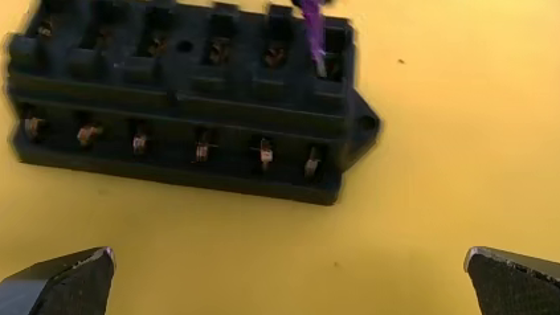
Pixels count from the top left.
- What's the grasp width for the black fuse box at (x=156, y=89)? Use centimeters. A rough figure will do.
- 5 cm
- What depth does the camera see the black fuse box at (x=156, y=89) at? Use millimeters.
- 124 mm
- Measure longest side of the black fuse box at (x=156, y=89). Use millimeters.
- 95 mm
